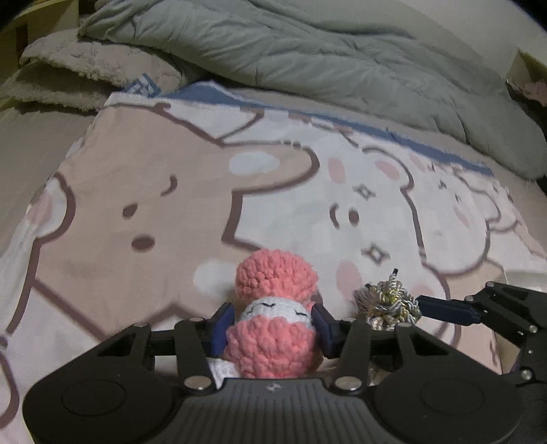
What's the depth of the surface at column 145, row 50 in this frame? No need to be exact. 14 inches
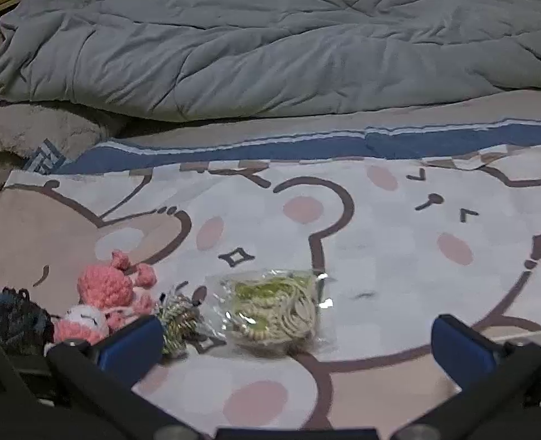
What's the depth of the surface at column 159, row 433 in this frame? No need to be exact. 2 inches
